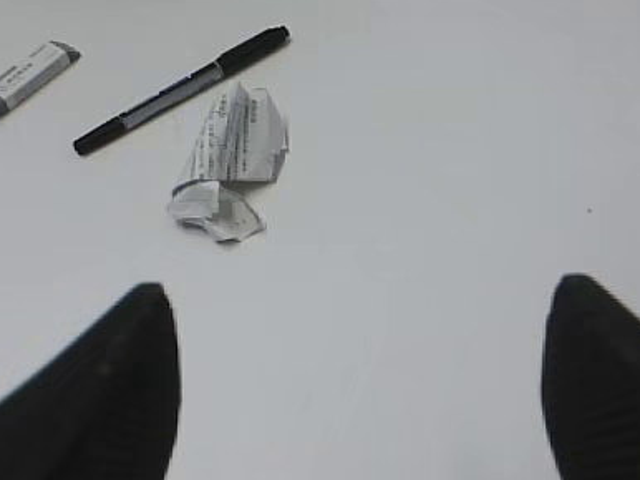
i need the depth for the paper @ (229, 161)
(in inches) The paper @ (229, 161) has a depth from the camera of 15.7 in.
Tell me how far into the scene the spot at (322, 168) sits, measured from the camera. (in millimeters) Looking through the camera, the spot at (322, 168) is about 423 mm away.
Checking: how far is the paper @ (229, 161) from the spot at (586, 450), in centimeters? A straight line from the paper @ (229, 161) to the spot at (586, 450) would be 31.1 cm long.
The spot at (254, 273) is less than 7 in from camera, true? No.
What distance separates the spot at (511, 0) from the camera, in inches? The camera sees the spot at (511, 0) at a depth of 19.3 in.
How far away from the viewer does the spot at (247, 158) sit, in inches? The depth of the spot at (247, 158) is 16.2 in.
